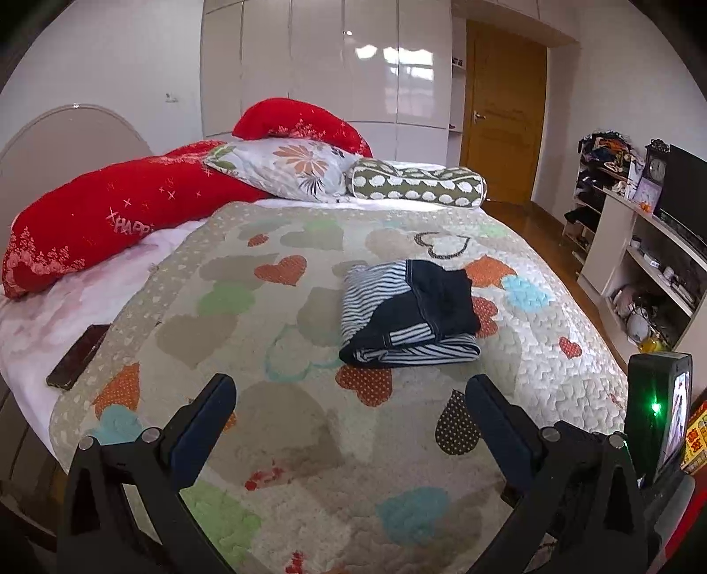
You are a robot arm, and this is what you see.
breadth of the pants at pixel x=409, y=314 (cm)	15.3
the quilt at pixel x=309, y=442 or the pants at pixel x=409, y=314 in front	quilt
